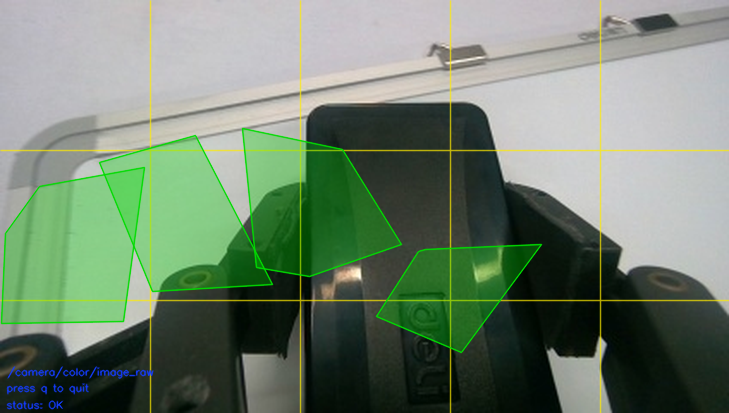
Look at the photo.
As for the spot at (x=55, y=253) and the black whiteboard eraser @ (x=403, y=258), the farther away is the spot at (x=55, y=253).
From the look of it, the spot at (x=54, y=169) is 12 centimetres from the camera.
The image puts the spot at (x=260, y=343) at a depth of 7 centimetres.
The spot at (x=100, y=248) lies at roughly 11 centimetres from the camera.
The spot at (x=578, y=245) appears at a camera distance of 6 centimetres.
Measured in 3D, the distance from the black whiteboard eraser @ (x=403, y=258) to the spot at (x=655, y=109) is 14 centimetres.
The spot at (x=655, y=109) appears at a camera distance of 15 centimetres.
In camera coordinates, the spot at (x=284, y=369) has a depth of 9 centimetres.
